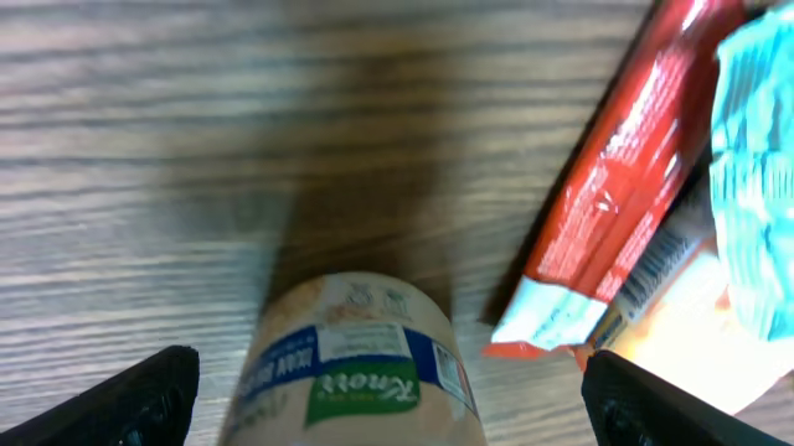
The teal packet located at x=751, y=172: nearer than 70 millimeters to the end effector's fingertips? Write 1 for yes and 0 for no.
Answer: 0
